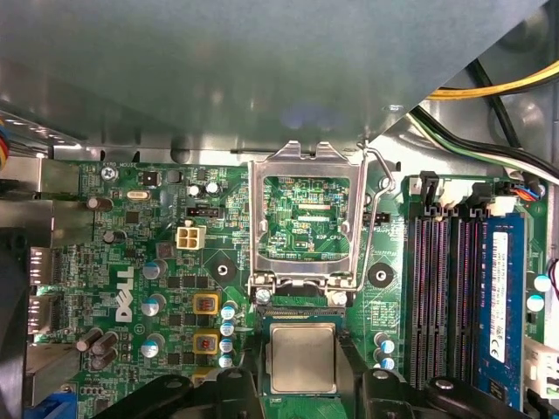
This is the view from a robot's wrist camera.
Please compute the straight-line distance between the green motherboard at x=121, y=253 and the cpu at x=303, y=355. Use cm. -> Approx. 9.8 cm.
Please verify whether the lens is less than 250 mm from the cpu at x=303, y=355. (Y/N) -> Y.
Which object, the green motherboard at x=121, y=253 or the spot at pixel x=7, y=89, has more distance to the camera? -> The green motherboard at x=121, y=253.
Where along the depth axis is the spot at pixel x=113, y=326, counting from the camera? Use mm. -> Approx. 164 mm.
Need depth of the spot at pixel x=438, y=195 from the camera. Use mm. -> Approx. 158 mm.
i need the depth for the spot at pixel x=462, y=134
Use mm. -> Approx. 175 mm.
